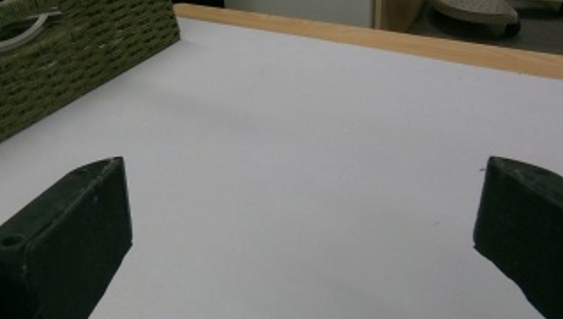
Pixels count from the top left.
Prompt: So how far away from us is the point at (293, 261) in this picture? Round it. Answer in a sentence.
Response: Measured from the camera, the point at (293, 261) is 0.25 m away.

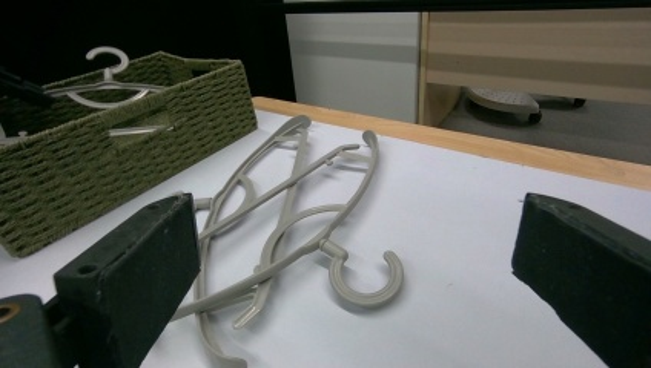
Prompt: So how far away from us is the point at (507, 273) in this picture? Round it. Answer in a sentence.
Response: Measured from the camera, the point at (507, 273) is 0.29 m away.

